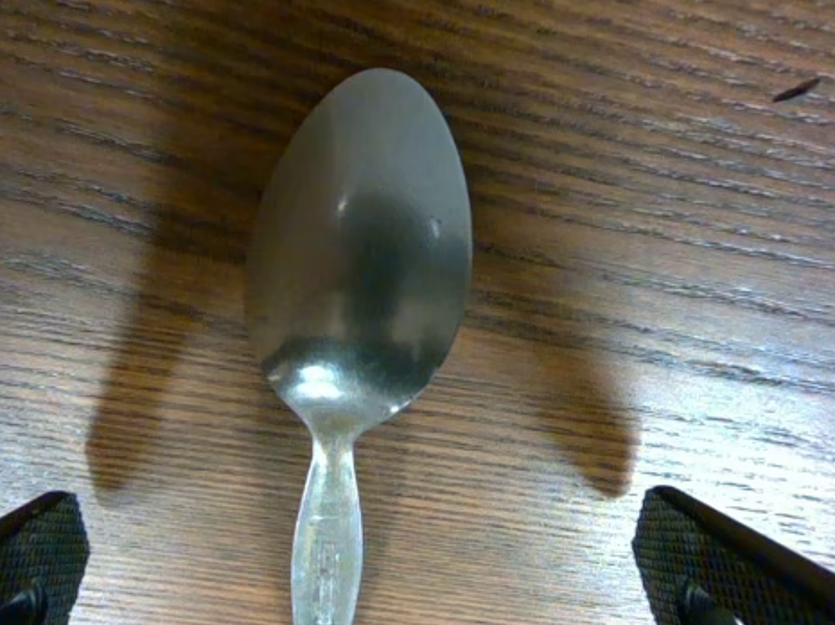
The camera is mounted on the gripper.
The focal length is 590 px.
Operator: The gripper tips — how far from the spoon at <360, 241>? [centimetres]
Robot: About 5 centimetres.
